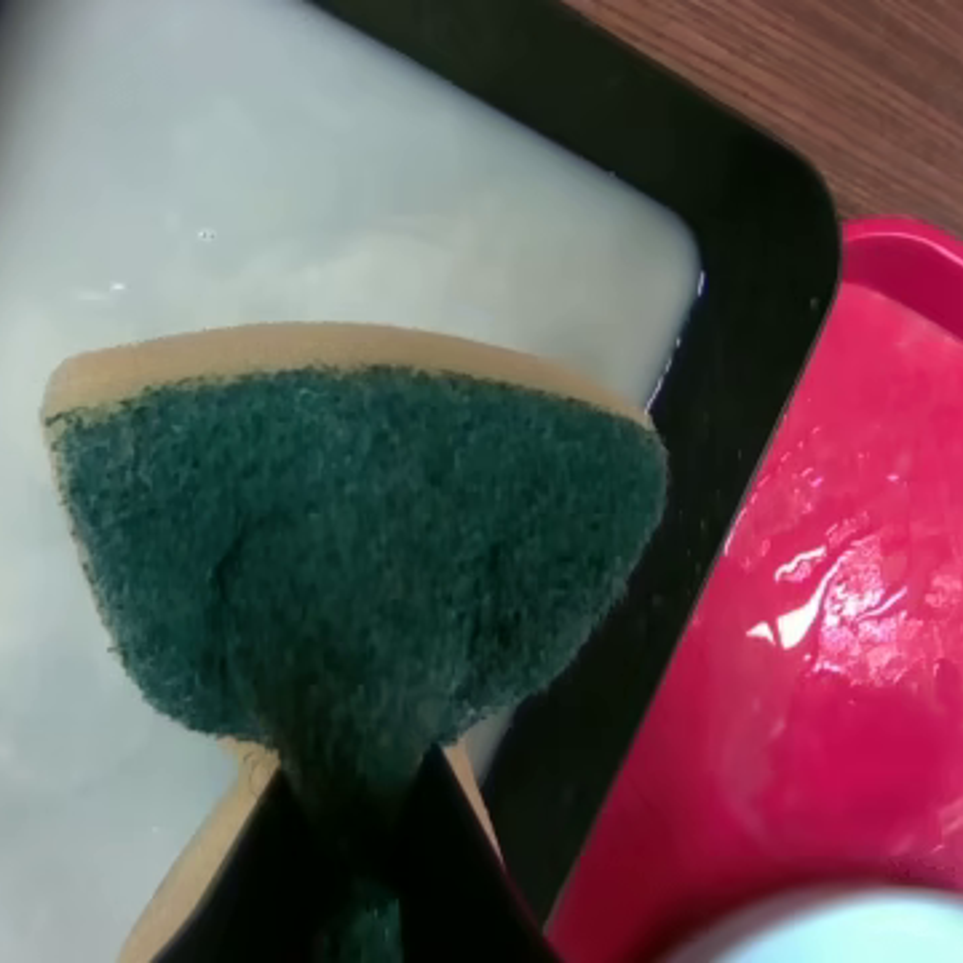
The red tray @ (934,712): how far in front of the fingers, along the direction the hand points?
About 0.136 meters.
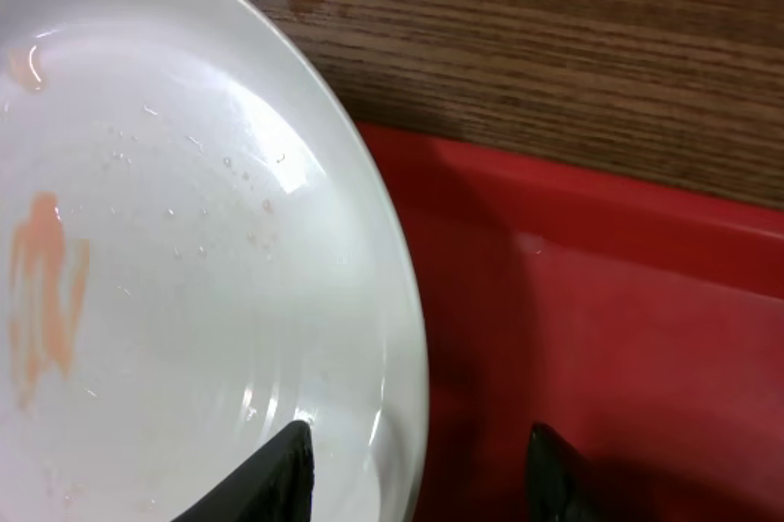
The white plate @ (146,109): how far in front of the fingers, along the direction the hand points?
About 0.054 meters.
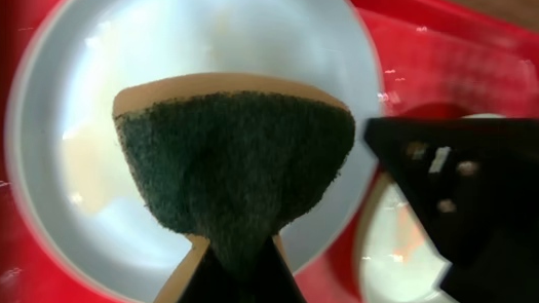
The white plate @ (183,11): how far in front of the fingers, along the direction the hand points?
About 0.098 meters.
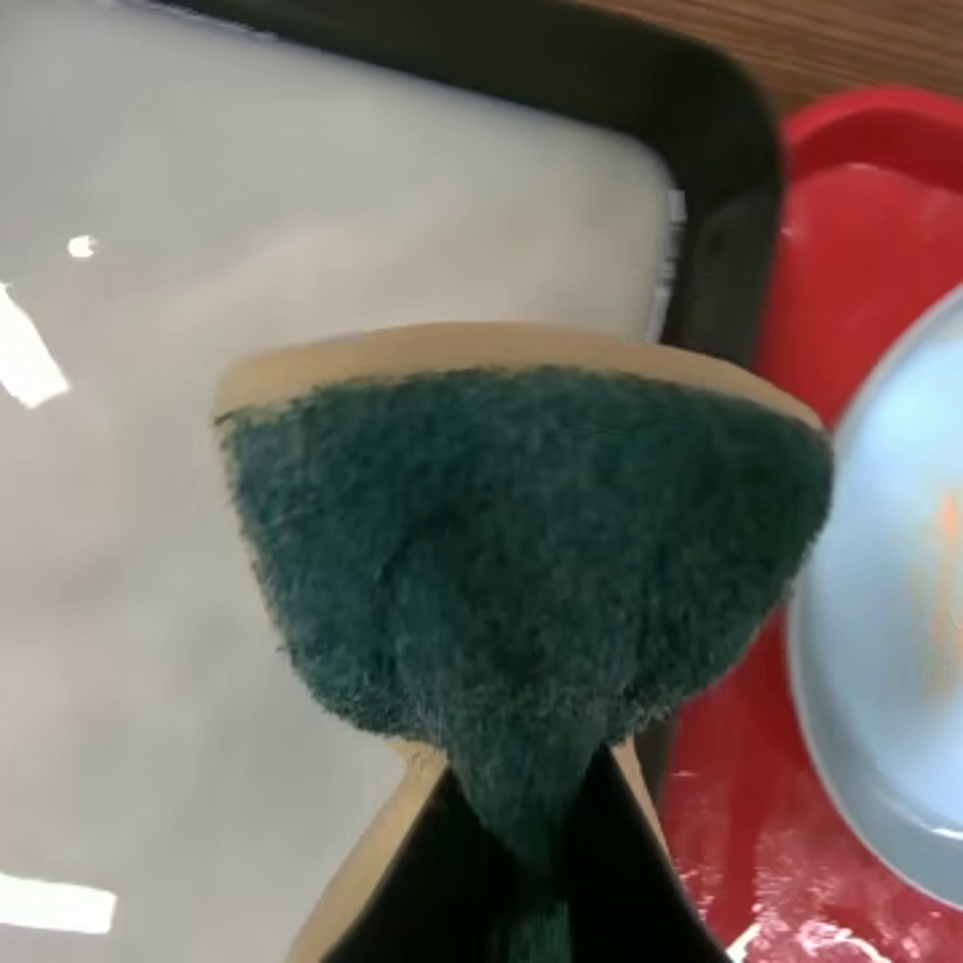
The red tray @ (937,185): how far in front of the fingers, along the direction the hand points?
About 0.163 meters.
